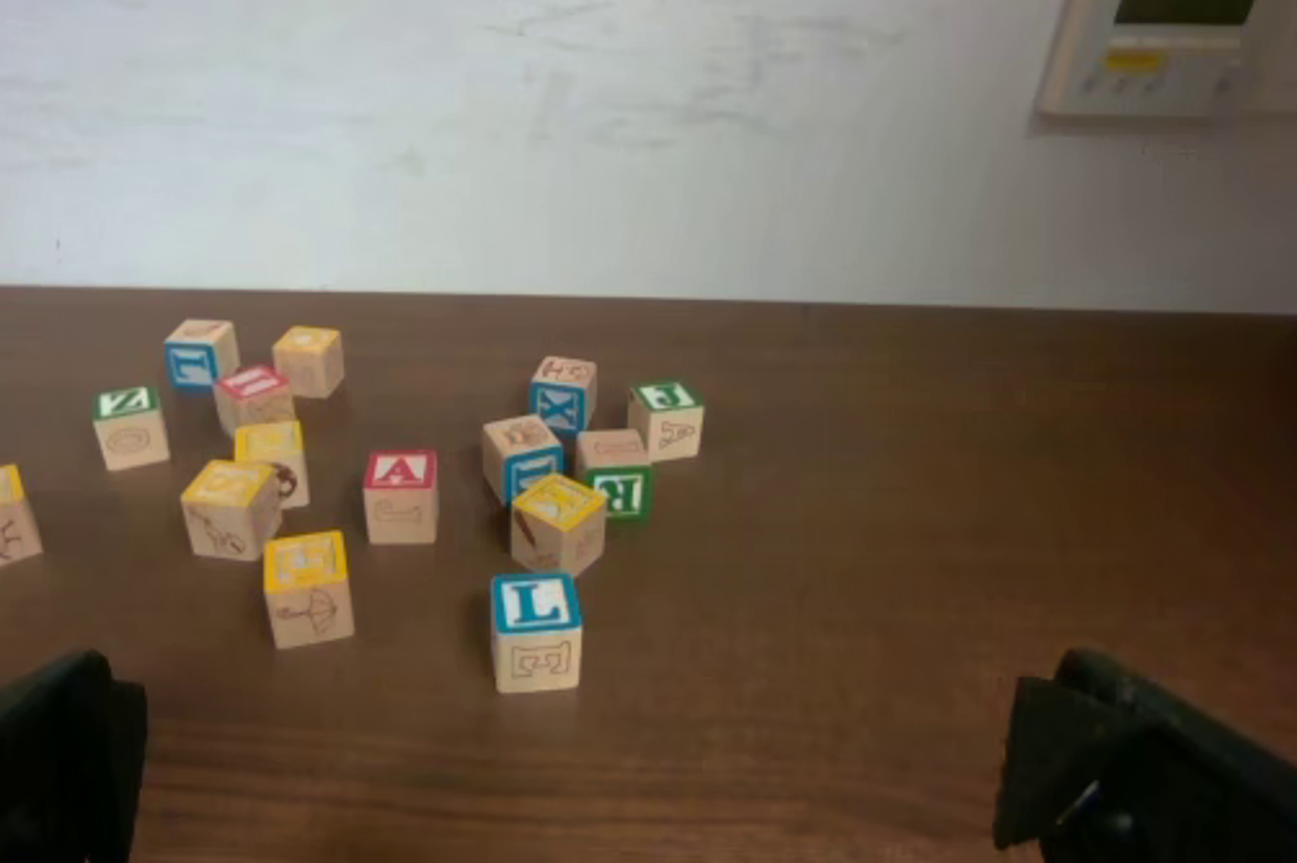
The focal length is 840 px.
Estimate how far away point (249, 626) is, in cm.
33.4
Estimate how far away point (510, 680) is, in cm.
30.3
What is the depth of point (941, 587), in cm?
36.0
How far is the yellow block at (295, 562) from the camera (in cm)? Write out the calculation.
Actual size ~ 3.1 cm
Opposite edges: (264, 568), (345, 555)
Size in the image = sqrt((345 - 264)**2 + (568 - 555)**2) = 82 px
Distance from the camera = focal length * actual size / size in the image = 840 * 3.1 / 82 = 31.8 cm
